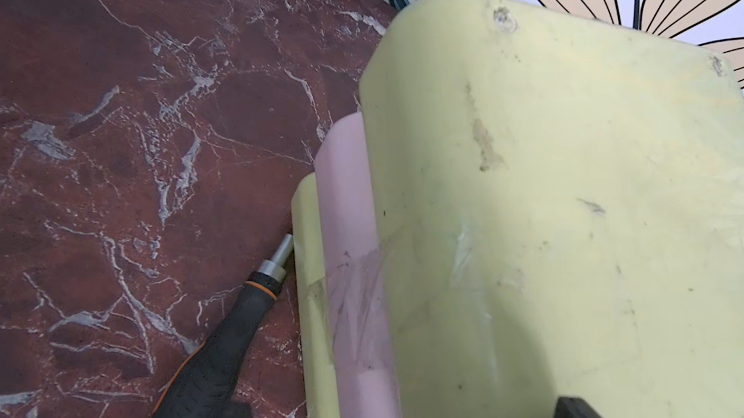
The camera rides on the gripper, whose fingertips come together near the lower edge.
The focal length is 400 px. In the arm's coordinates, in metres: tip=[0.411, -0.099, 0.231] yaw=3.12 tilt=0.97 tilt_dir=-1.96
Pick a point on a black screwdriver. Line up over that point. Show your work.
Black screwdriver: pixel (213, 365)
Spot straight below the gripper: (252, 388)
Offset right in the image ≈ -0.028 m
Offset up in the image ≈ 0.012 m
Image right, in the arm's axes = (cos(yaw), sin(yaw)) = (cos(3.12), sin(3.12)) = (-1.000, 0.022)
Image up, in the arm's axes = (-sin(yaw), cos(yaw)) = (-0.022, -1.000)
Move = offset right × image right + offset up × image up = -0.028 × (-1.000, 0.022) + 0.012 × (-0.022, -1.000) = (0.028, -0.013) m
New position = tip + move = (0.411, -0.099) + (0.028, -0.013) = (0.439, -0.112) m
Length of the move = √(0.028² + (-0.013)²) = 0.031 m
Lined up already (within 0.02 m)? 0.031 ≥ 0.02, so no
